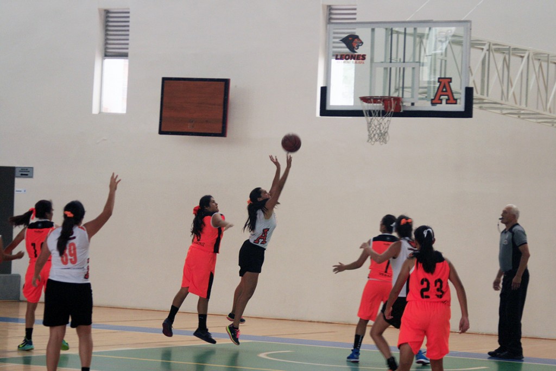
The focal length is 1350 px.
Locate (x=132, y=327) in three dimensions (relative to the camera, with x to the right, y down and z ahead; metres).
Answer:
(-1.87, 1.82, 17.35)

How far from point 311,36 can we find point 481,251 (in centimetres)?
427

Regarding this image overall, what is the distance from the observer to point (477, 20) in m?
19.2

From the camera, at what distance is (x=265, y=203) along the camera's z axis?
553 inches

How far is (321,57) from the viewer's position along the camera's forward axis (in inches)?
805

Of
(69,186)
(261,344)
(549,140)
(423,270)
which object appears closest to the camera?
(423,270)

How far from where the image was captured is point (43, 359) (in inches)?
486

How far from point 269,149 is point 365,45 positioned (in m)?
5.08

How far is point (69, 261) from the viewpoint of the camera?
9556 millimetres

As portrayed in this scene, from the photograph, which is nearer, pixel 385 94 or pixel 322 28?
pixel 385 94

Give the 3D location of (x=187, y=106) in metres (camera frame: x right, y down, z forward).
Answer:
(-1.41, -1.22, 21.02)

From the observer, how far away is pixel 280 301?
2033cm

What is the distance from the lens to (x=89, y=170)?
72.4 ft

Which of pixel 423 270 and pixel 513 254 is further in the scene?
pixel 513 254

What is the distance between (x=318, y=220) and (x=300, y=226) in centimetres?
32

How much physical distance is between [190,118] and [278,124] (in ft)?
4.69

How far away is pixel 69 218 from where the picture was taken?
31.8 ft

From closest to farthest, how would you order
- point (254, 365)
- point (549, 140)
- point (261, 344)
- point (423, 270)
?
point (423, 270) < point (254, 365) < point (261, 344) < point (549, 140)

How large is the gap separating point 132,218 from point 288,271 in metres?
2.94

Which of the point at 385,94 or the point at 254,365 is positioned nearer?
the point at 254,365

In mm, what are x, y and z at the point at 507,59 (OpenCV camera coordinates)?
(3128, -1713, 18378)

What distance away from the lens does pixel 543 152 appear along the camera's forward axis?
61.1 feet

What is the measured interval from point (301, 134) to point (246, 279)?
655 cm
